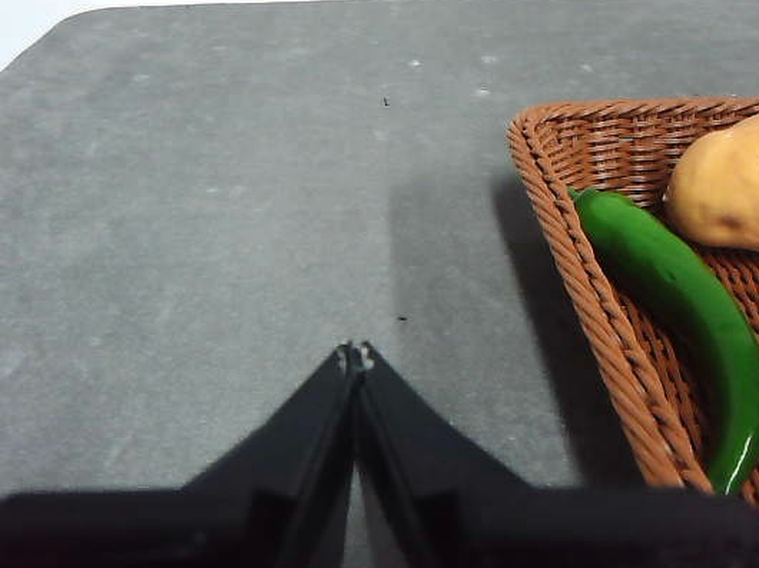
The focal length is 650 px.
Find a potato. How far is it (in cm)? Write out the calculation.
Location: (745, 182)
Edges: (732, 126), (732, 246)
Size in the image = 246 - 126 = 120 px
True size ~ 5.5 cm
Distance from the camera = focal length * true size / size in the image = 650 * 5.5 / 120 = 29.8 cm
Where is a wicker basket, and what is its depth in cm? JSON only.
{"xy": [573, 232], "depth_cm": 25.5}
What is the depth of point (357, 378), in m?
0.113
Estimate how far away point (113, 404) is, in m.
0.267
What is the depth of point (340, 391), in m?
0.107
